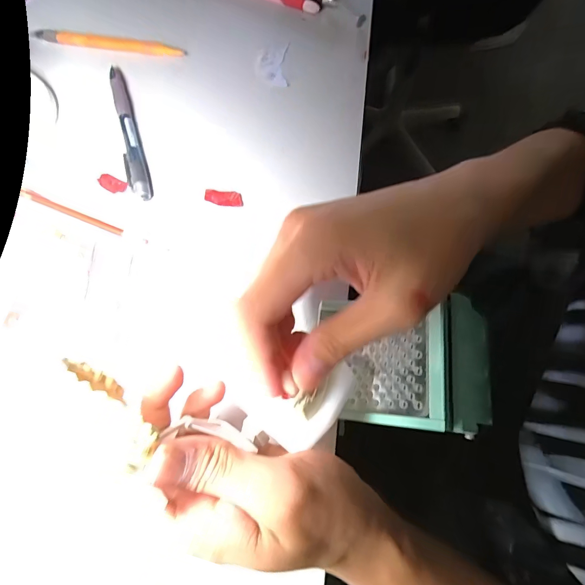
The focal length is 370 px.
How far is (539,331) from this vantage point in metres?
0.357

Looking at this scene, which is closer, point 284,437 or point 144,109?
point 284,437

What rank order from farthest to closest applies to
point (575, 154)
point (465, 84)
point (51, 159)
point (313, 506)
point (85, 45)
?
1. point (465, 84)
2. point (85, 45)
3. point (51, 159)
4. point (575, 154)
5. point (313, 506)

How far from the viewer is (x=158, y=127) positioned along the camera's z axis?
0.312 metres

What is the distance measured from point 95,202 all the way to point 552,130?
32.6 centimetres

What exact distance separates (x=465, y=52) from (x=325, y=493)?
1.010 metres

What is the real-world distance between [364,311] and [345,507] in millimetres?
86

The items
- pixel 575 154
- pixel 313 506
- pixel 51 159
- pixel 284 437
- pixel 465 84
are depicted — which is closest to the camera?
pixel 313 506

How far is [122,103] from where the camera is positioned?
12.07 inches

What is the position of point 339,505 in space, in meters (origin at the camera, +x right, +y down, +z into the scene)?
(0.020, 0.092, 0.159)

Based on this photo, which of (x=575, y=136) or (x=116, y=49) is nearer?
(x=575, y=136)

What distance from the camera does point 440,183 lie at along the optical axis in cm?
17.5

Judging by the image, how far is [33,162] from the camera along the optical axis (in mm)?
301

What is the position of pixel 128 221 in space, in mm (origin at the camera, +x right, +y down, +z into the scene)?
(-125, -54, 281)

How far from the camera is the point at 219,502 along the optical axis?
15.1cm

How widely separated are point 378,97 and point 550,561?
127.1 centimetres

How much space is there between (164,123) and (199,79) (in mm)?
53

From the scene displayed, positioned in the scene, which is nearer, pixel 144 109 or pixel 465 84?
pixel 144 109

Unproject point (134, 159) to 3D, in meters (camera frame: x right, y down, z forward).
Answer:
(-0.124, -0.105, 0.290)

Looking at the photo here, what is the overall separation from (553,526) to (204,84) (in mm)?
446

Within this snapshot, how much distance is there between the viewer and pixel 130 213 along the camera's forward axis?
28.3 centimetres

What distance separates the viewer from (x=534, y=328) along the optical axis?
361 millimetres

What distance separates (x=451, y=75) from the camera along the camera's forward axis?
3.694 feet
